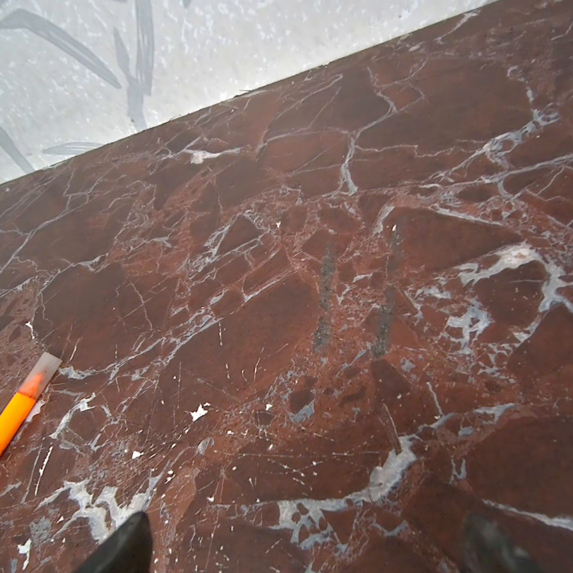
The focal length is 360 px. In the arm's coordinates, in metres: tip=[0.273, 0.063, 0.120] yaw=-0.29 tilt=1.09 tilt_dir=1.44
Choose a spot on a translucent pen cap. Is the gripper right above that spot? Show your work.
Translucent pen cap: pixel (45, 372)
Going straight down, the gripper lands at: (364, 554)
Offset right in the picture ≈ -0.252 m
Offset up in the picture ≈ 0.130 m
Picture right, in the arm's axes = (cos(yaw), sin(yaw)) = (cos(-0.29), sin(-0.29)) = (0.958, -0.286)
Picture up, in the arm's axes = (-sin(yaw), cos(yaw)) = (0.286, 0.958)
Move = offset right · picture right + offset up · picture up = -0.252 · (0.958, -0.286) + 0.130 · (0.286, 0.958) = (-0.204, 0.197) m
New position = tip + move = (0.273, 0.063) + (-0.204, 0.197) = (0.069, 0.260) m
Distance to move = √((-0.204)² + 0.197²) = 0.284 m
Lined up (within 0.02 m)? 0.284 ≥ 0.02, so no
